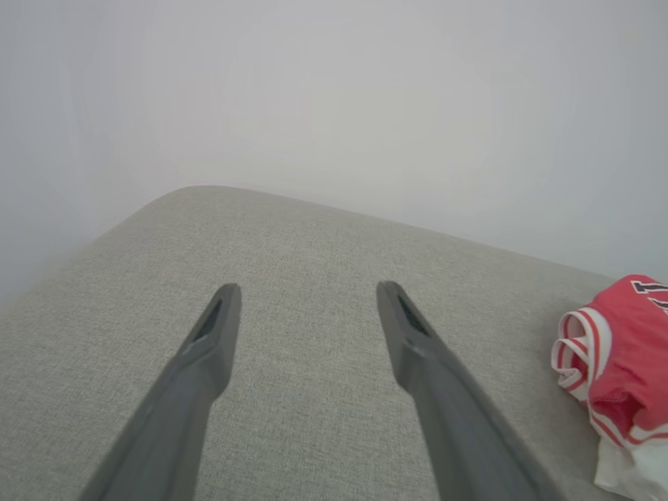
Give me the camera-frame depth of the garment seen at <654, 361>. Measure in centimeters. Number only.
23
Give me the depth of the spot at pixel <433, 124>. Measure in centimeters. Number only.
57
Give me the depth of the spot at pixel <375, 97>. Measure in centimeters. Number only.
56
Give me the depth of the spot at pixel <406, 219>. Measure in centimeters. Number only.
67
